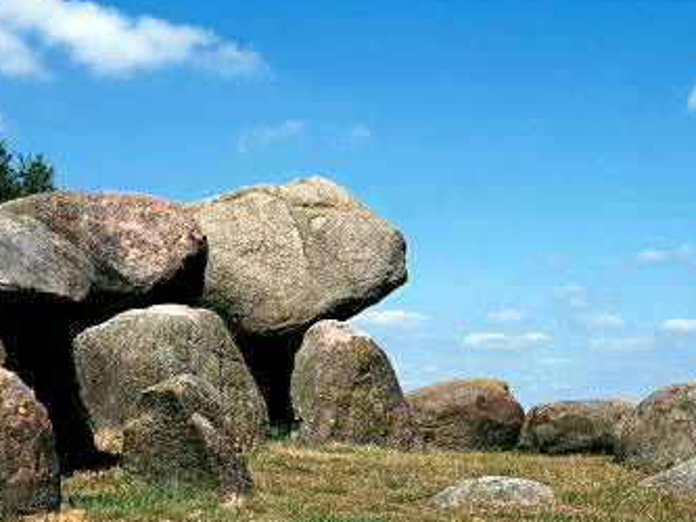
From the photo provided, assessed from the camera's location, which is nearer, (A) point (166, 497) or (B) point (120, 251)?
(A) point (166, 497)

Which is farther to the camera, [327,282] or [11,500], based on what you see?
[327,282]

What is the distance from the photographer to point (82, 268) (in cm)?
1768

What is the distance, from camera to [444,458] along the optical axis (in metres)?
21.8

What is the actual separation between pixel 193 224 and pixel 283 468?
344 inches

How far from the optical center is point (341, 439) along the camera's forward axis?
2285 centimetres

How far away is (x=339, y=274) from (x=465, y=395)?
4.64 m

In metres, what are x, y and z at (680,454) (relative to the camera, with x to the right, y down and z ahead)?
(6.15, 3.57, 20.47)

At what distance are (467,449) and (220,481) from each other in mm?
14885

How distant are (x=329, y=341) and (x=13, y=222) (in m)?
8.26

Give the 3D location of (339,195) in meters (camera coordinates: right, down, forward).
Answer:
(-0.24, -1.80, 29.12)

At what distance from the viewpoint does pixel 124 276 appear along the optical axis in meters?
23.3

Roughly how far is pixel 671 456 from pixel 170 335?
967 cm

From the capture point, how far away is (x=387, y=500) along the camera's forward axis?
14.5 meters

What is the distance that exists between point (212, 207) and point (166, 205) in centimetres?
293

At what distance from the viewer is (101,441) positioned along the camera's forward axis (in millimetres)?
19575

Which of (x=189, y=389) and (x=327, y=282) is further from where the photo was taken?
(x=327, y=282)

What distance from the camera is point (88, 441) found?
58.4 ft

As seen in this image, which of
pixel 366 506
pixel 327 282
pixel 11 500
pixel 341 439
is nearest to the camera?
pixel 11 500

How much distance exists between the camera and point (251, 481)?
1470 cm

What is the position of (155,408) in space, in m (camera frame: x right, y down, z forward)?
(-2.53, 1.93, 14.05)

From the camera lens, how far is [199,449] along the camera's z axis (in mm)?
13676

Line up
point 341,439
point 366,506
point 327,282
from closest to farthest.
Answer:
1. point 366,506
2. point 341,439
3. point 327,282
